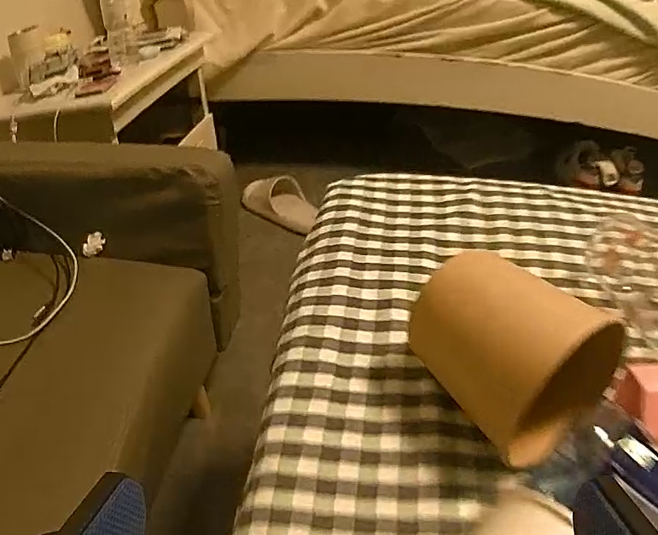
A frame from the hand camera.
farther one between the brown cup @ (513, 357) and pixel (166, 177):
pixel (166, 177)
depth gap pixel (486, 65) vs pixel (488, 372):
98 cm
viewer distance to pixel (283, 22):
126 cm
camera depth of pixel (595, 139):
144 cm
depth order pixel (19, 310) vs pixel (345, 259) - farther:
pixel (19, 310)
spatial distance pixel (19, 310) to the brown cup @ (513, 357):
69 cm
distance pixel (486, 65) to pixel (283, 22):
52 cm
